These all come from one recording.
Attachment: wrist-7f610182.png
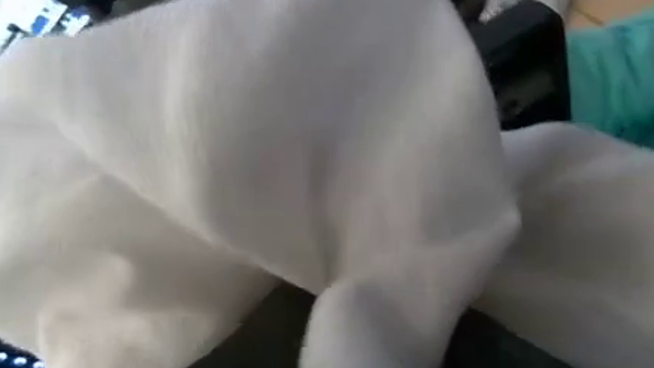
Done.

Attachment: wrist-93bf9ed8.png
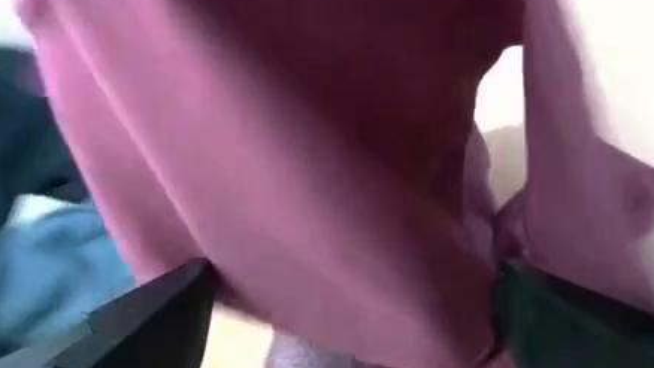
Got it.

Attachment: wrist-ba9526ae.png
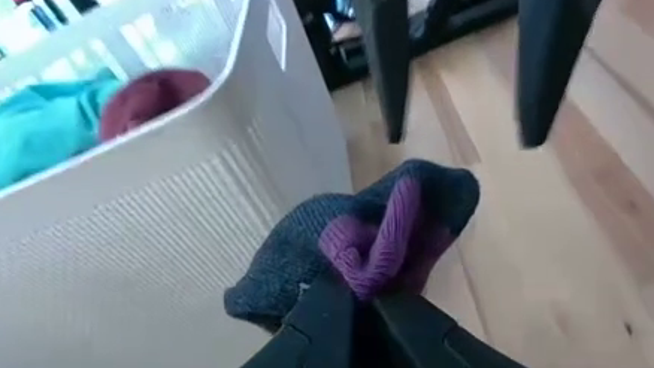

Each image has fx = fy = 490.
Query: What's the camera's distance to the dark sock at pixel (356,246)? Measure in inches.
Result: 4.0
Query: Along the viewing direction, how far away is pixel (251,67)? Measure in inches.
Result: 9.2
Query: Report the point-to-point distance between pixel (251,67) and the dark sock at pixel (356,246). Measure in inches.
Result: 6.1
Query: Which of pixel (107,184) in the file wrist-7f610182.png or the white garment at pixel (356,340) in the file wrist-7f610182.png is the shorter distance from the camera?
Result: white garment at pixel (356,340) in the file wrist-7f610182.png
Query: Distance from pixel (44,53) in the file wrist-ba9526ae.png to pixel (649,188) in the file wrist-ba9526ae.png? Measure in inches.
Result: 21.2
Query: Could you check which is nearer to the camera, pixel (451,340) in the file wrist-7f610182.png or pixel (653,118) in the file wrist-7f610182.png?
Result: pixel (451,340) in the file wrist-7f610182.png
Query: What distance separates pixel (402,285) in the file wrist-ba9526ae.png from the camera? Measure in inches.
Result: 3.6
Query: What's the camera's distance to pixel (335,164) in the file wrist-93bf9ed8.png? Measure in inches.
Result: 3.7
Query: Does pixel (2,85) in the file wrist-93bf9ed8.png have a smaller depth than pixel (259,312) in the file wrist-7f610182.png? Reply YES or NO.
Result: NO
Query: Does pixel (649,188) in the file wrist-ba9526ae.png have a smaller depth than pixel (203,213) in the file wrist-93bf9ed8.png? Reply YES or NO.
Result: NO
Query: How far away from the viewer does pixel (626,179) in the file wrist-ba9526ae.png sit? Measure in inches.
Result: 13.7
